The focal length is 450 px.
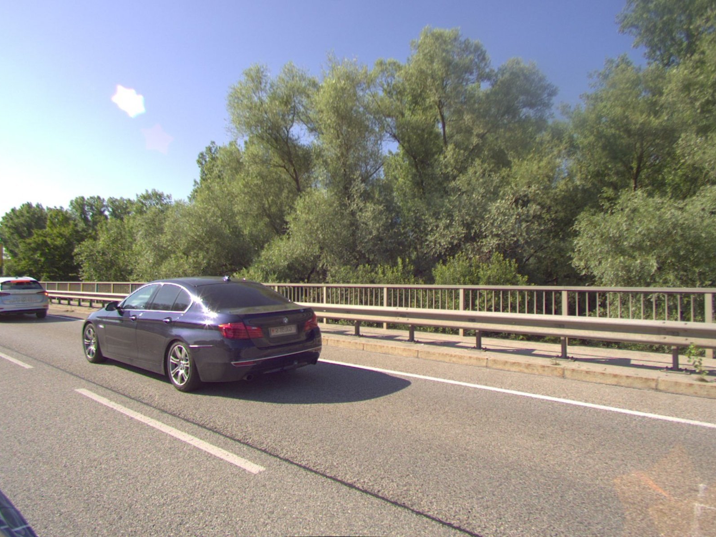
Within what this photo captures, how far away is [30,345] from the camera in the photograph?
9.77 metres

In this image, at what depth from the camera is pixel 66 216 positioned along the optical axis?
46.5 metres

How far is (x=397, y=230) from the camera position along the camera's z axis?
21716 mm

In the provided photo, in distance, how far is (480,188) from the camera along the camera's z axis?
22232 mm

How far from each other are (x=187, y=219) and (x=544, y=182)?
1657cm

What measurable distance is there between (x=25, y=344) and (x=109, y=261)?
17141 mm

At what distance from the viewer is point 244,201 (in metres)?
24.9

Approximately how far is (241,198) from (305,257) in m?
5.75

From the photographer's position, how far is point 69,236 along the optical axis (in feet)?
146

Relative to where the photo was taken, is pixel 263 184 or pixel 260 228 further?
pixel 260 228

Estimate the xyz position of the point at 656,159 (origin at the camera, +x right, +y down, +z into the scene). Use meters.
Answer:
(14.52, -5.18, 22.41)

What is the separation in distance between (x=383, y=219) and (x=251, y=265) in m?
8.14

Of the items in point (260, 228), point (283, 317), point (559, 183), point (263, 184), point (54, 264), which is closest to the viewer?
point (283, 317)

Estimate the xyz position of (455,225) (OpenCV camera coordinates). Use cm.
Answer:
(414, -177, 1929)

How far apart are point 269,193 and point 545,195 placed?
15.4m

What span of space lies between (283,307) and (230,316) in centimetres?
71

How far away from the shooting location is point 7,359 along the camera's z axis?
319 inches

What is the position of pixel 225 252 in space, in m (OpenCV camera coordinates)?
(-6.88, -0.83, 22.83)

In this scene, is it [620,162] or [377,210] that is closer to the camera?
[377,210]

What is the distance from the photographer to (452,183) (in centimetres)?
2351

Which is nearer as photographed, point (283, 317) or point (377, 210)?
point (283, 317)

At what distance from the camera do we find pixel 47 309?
48.3ft

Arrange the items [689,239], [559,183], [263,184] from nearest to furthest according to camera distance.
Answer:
[689,239] < [559,183] < [263,184]
